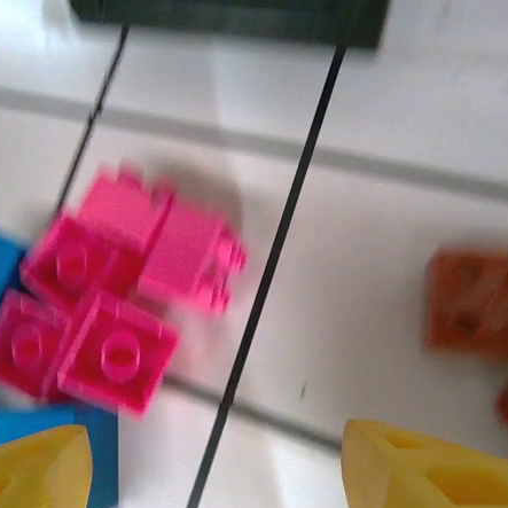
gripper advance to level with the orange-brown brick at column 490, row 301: 4.5 centimetres
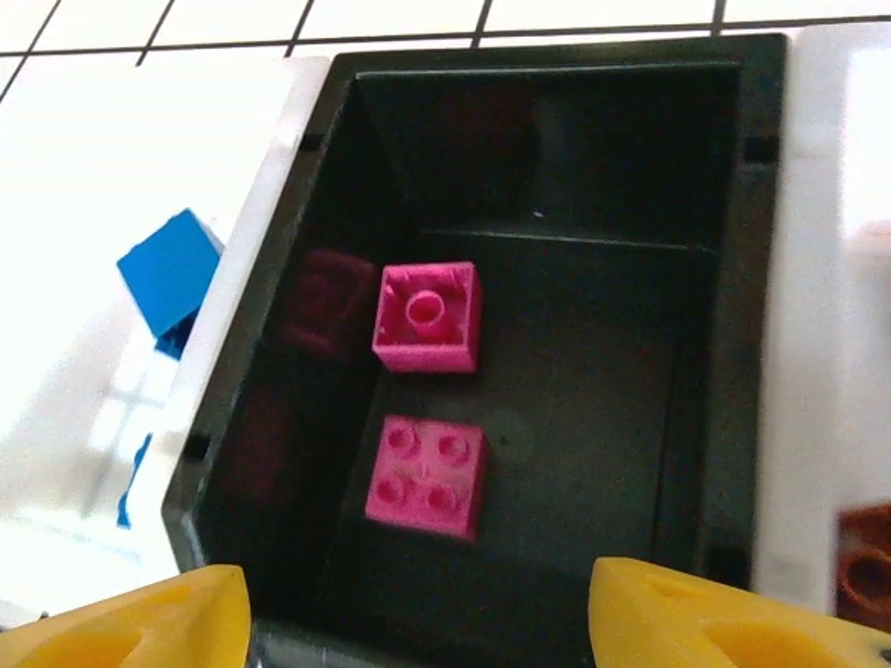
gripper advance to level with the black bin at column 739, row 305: 4.5 centimetres
